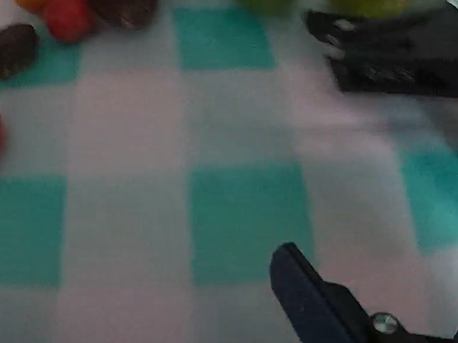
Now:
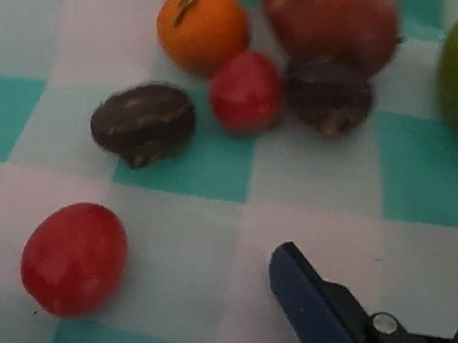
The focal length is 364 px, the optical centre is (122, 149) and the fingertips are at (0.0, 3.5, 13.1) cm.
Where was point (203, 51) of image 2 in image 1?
out of view
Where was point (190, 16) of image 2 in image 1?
out of view
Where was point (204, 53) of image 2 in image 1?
out of view
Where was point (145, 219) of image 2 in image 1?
[13, 106]
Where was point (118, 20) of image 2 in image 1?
out of view
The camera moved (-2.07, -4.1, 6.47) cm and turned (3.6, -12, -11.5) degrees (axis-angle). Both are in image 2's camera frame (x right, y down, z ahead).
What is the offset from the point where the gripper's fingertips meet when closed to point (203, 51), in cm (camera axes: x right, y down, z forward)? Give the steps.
In image 1: out of view, so can't triangulate
Depth by eye ≈ 14.0 cm
Right of the camera ≈ 3.3 cm
Down from the camera ≈ -3.9 cm
From the fingertips = (right, down, depth) - fingertips = (3.3, -3.9, 14.0) - (0.0, 3.5, 13.1) = (3.3, -7.4, 0.9) cm
If I closed now, would that point be between the fingertips? no
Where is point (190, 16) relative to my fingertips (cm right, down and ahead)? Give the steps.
In image 1: out of view, so can't triangulate
Depth by eye ≈ 13.6 cm
Right of the camera ≈ 2.7 cm
Down from the camera ≈ -5.3 cm
From the fingertips = (right, down, depth) - fingertips = (2.7, -5.3, 13.6) - (0.0, 3.5, 13.1) = (2.7, -8.8, 0.5) cm
If I closed now, would that point be between the fingertips? no
